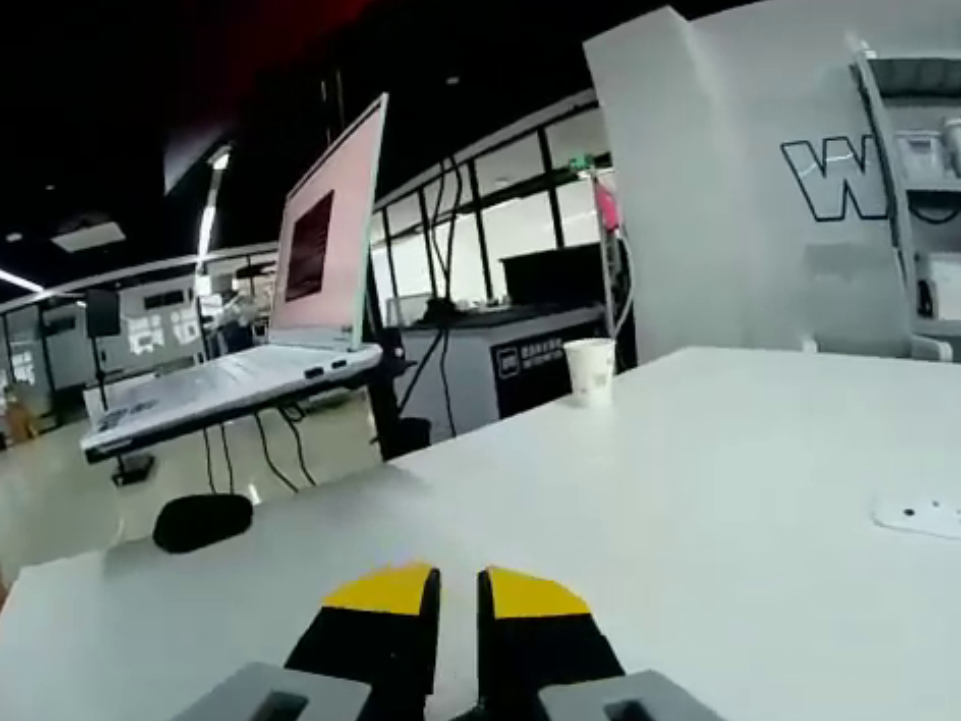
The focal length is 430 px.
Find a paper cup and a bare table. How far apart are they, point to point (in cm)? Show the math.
Paper cup: at (591, 369), depth: about 54.7 cm
Bare table: at (689, 495), depth: about 28.7 cm
Difference in the image plane: about 10.0 cm
Depth difference = 54.7 - 28.7 = 26.0 cm
Total distance = sqrt(difference in the image plane^2 + depth difference^2) = sqrt(10.0^2 + 26.0^2) = 27.9 cm
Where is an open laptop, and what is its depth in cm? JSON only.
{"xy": [281, 322], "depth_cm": 55.7}
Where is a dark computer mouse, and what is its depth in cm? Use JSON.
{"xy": [202, 520], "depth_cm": 31.9}
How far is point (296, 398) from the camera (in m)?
0.347
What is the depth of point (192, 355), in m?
5.418
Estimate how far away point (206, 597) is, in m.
0.233
